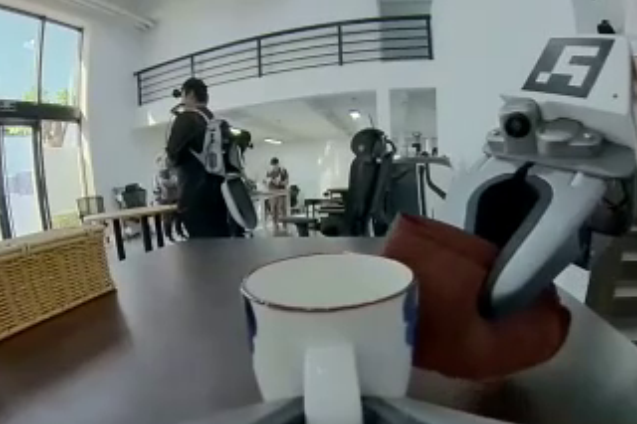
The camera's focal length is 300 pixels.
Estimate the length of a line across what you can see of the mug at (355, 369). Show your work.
True size ≈ 6.3 cm
Opposite edges: (260, 385), (410, 361)
Apparent size = √((410 - 260)² + (385 - 361)²) = 152 px
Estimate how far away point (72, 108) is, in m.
3.987
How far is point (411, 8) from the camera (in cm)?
380.5
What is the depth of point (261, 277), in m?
0.137
